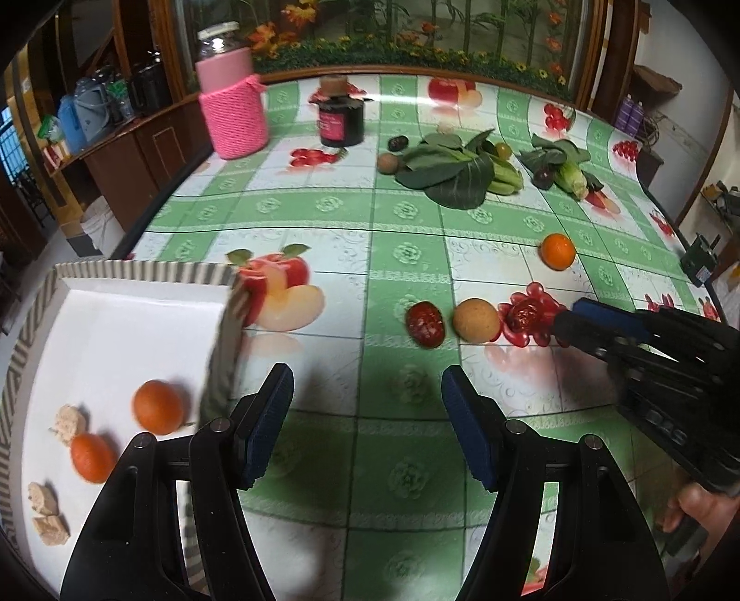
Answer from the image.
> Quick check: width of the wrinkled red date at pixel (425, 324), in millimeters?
20 millimeters
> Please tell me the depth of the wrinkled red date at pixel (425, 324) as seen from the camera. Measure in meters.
Maybe 0.155 meters.
